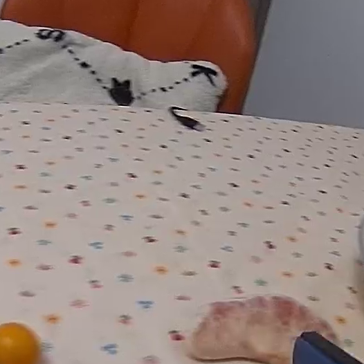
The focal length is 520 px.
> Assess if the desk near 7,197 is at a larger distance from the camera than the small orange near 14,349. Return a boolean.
True
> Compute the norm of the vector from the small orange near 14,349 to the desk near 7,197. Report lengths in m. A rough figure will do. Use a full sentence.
The actual distance between the small orange near 14,349 and the desk near 7,197 is close to 0.16 m.
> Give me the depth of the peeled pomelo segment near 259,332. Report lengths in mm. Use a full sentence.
The peeled pomelo segment near 259,332 has a depth from the camera of 265 mm.
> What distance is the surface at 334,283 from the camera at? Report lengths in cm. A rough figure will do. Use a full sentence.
The camera sees the surface at 334,283 at a depth of 34 cm.
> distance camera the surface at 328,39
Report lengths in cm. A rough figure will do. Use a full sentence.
From the lens, the surface at 328,39 is about 155 cm away.
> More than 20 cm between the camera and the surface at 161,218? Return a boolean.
True
